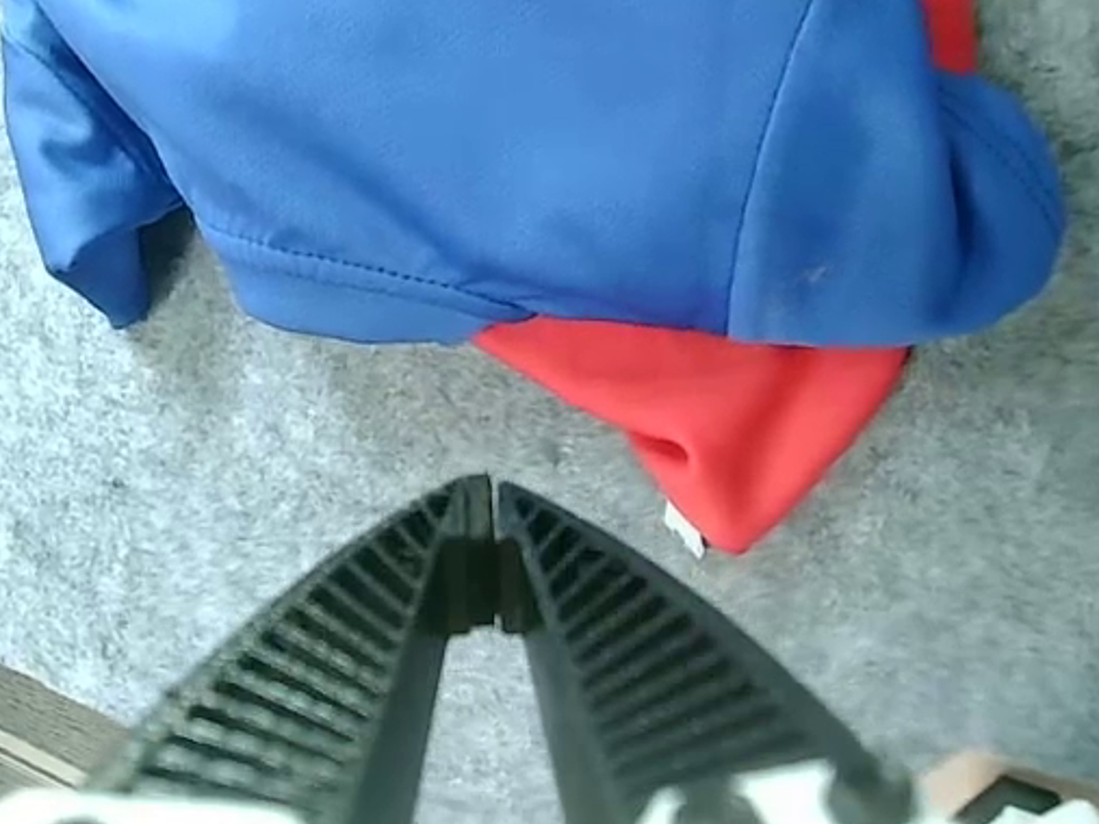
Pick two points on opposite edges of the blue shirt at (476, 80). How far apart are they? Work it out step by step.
Physical size ≈ 25.8 cm
Endpoints: (7, 80), (983, 80)
Size in the image = 983 − 7 = 976 px
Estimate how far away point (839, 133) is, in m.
0.196
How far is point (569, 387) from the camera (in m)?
0.256
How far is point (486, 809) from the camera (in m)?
0.290
